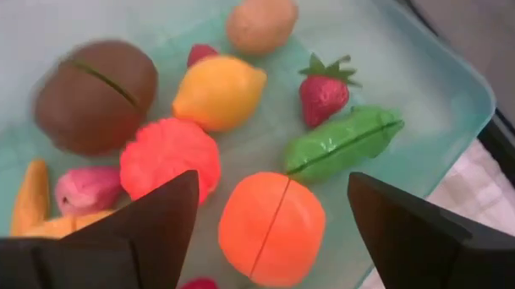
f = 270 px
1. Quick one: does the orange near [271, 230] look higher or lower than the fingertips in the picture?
lower
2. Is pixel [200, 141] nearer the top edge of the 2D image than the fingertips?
yes
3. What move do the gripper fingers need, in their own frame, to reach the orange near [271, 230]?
0.0 inches left, 0.8 inches down, 0.0 inches back
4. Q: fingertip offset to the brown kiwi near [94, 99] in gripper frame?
3.2 inches left, 1.2 inches up, 1.1 inches forward
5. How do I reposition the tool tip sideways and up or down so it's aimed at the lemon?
0.9 inches left, 1.3 inches up
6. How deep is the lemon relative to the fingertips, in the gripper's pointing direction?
about 2.2 inches
